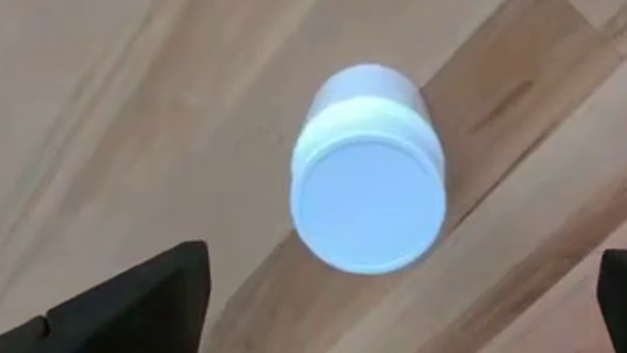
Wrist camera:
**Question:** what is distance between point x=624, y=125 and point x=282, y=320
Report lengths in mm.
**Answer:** roughly 143 millimeters

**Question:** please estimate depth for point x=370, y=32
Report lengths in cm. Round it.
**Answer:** Roughly 19 centimeters from the viewpoint.

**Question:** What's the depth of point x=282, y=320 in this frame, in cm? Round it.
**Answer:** 23 centimeters or so.

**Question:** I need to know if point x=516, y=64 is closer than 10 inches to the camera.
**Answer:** yes

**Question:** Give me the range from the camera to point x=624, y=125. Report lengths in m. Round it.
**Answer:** It's about 0.19 meters away.

